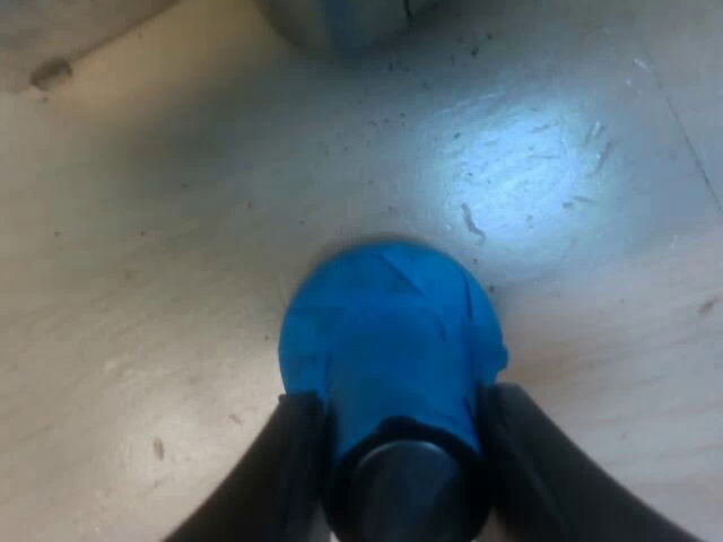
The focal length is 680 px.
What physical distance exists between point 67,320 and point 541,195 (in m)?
0.113

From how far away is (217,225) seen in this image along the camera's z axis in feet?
0.511

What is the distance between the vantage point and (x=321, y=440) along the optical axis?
0.106 m

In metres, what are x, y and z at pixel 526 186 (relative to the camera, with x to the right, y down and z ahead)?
(0.035, -0.023, 0.156)

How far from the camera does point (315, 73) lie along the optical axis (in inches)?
5.84

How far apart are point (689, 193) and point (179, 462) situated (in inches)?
5.37

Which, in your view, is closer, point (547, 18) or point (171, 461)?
point (547, 18)

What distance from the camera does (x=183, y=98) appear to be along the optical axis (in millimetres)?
149

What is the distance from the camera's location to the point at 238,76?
0.486ft

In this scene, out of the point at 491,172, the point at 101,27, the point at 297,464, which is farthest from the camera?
the point at 491,172

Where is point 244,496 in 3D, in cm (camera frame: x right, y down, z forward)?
(-1.5, 2.5, 8.3)

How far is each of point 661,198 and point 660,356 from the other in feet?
0.125

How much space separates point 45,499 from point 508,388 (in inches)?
4.92

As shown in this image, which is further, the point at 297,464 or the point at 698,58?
the point at 698,58

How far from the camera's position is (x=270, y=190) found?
0.154 metres

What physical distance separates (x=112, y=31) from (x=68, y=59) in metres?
0.012

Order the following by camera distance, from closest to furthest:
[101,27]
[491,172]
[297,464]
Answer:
[297,464], [101,27], [491,172]

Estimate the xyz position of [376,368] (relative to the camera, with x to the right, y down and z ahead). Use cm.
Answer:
(0.1, 1.3, 10.9)

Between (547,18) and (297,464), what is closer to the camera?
(297,464)

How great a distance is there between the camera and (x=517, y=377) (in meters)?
0.167

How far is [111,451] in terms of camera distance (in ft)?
0.553

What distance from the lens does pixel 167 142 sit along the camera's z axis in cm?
15.1

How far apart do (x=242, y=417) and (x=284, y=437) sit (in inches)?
2.84
